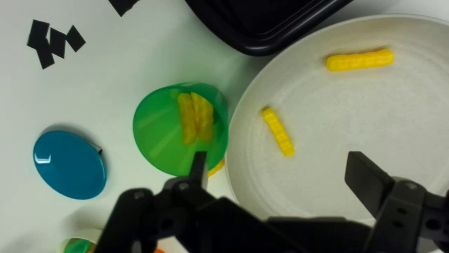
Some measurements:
1. How wide must the gripper open to fit around the blue disc?
0.100 m.
2. Distance between the plate @ (326, 116) and the green cup @ (156, 123) please
0.166 m.
3. Given the blue disc and the green cup, return the one closer to the camera.
The green cup.
4. Find the real distance, not the image one, between the yellow stick @ (361, 60) and the black tray @ (266, 32).
0.087 m.
5. Please tell me the depth of the black tray as seen from the camera.
0.239 m.
